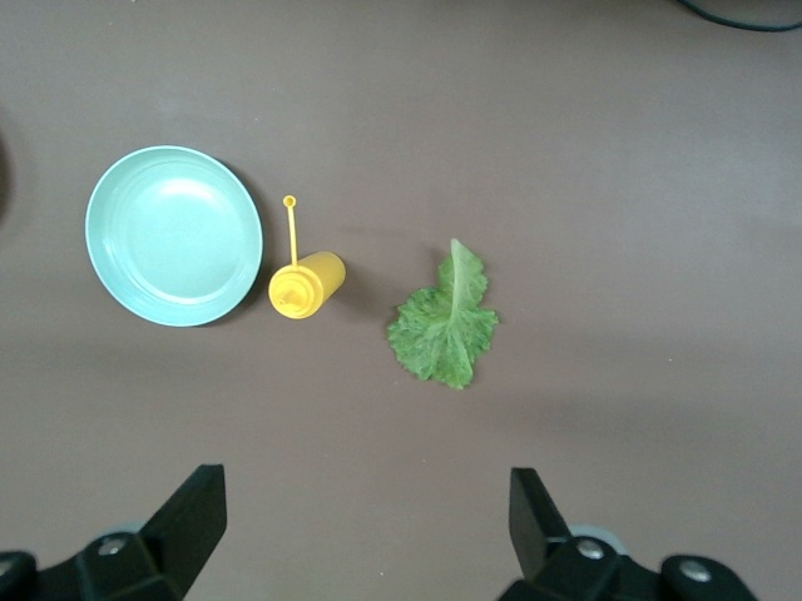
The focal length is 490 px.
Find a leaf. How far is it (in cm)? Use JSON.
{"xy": [441, 332], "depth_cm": 54.8}
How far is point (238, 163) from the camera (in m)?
0.540
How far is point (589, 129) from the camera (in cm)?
51.9
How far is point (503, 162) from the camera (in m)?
0.529
